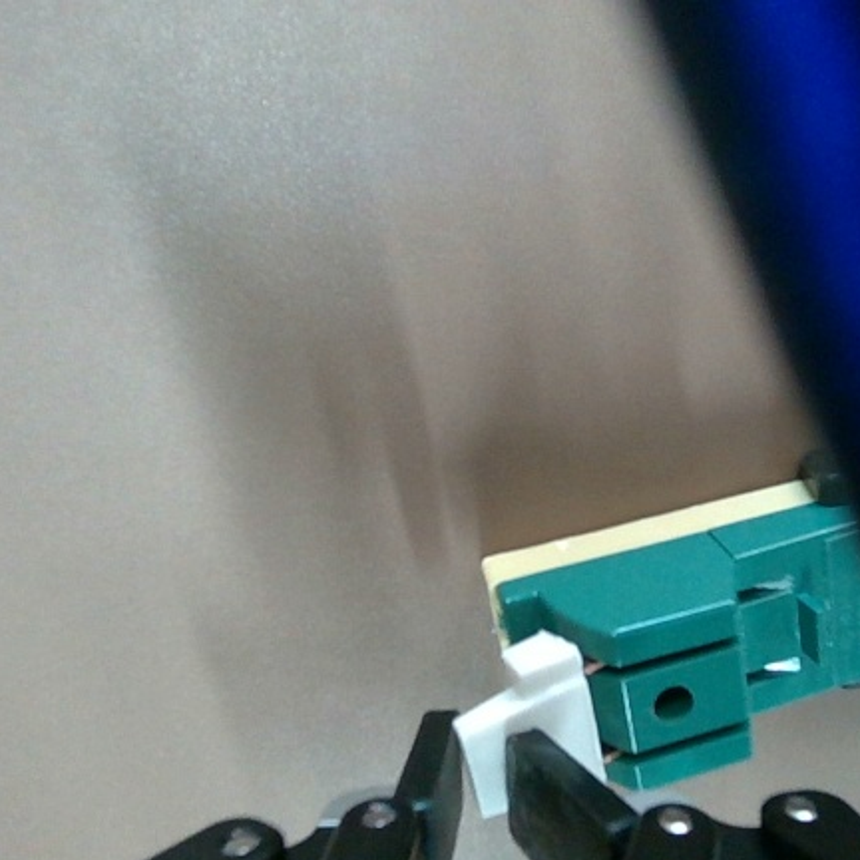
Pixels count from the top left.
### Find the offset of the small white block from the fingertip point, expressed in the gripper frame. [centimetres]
Right 1.2 cm, up 1.9 cm, back 1.0 cm

